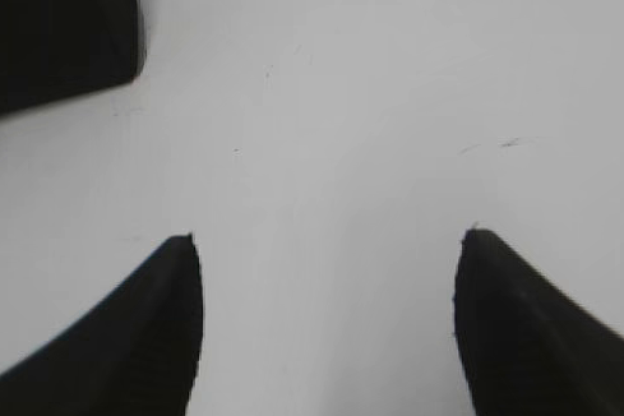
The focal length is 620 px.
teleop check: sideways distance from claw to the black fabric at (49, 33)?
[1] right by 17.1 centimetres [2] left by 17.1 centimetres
[2]
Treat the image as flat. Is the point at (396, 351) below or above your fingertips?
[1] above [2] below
[2]
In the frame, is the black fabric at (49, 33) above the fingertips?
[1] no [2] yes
[2]
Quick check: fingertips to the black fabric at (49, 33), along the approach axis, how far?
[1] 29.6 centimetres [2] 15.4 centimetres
[1]
